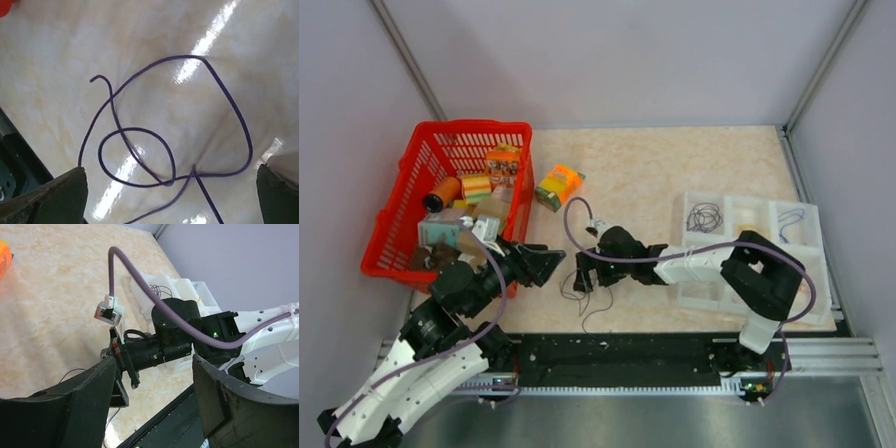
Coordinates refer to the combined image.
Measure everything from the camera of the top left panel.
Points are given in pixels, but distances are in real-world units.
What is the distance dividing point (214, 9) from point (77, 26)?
0.345 ft

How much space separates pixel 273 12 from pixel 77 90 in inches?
5.75

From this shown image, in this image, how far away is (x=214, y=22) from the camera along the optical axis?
6.05 inches

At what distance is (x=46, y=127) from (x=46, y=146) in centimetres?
1.8

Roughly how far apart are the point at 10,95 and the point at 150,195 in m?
0.170

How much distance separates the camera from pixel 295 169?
0.446 feet

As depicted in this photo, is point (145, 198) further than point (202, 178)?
Yes

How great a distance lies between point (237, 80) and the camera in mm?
149

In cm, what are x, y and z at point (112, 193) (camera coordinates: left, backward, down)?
(2.7, -21.9, 6.0)

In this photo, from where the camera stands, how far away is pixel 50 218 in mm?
105

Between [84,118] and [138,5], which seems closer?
[138,5]

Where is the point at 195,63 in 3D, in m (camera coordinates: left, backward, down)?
(-0.026, -0.163, -0.026)

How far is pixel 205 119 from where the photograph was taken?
164 mm

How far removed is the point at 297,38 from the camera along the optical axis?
129mm

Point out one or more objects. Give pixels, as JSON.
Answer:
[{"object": "thin purple cable", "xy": [165, 176]}]

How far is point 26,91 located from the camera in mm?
269

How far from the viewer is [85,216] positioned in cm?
24.2

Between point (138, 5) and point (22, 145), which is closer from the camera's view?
point (138, 5)
